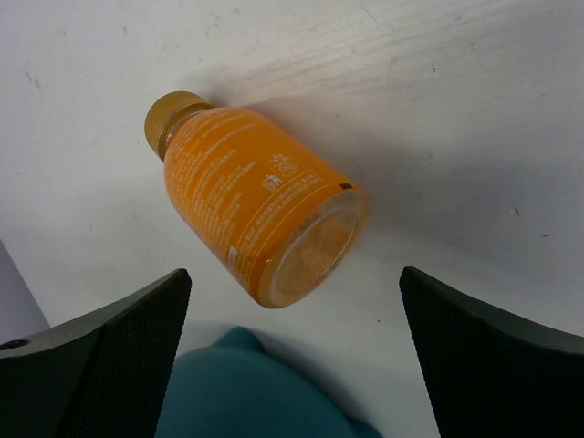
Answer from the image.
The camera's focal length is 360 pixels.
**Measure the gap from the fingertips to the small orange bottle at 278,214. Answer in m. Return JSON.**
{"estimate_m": 0.034}

